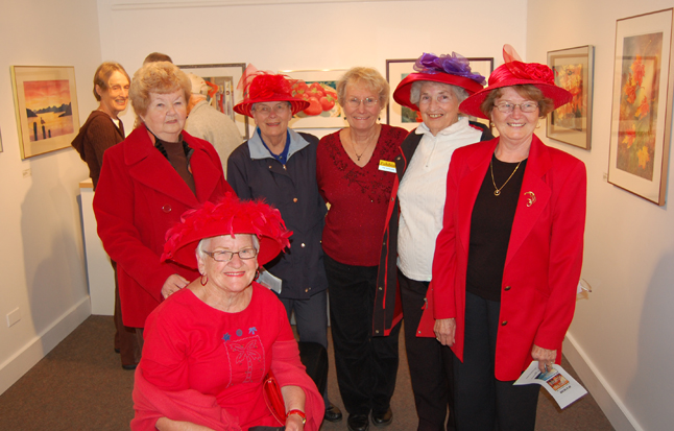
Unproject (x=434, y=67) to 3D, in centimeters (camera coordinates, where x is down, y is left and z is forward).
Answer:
(-68, -45, 235)

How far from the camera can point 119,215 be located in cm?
218

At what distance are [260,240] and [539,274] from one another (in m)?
1.08

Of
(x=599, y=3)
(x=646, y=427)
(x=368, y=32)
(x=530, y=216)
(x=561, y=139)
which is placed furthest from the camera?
(x=368, y=32)

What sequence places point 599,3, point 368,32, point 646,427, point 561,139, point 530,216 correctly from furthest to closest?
point 368,32
point 561,139
point 599,3
point 646,427
point 530,216

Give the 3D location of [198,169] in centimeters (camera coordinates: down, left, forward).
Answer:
(-21, 63, 235)

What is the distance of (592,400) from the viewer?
10.5 feet

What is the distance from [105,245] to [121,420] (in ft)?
5.08

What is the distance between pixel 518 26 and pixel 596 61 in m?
1.85

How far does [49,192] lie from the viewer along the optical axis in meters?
4.15

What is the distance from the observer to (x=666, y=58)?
2.36 metres

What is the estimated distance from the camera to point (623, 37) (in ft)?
9.23

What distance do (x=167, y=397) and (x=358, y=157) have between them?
1.44m

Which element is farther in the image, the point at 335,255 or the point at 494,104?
the point at 335,255

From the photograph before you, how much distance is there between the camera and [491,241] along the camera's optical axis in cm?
199

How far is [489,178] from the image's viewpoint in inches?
79.7

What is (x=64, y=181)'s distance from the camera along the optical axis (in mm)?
4359

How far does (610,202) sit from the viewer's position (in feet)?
10.1

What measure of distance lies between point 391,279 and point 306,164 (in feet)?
2.44

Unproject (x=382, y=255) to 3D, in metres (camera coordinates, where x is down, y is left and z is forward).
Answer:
(0.19, -0.22, 2.47)

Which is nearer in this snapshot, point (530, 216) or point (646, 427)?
point (530, 216)

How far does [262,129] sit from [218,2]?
3.00m

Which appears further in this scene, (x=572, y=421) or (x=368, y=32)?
(x=368, y=32)
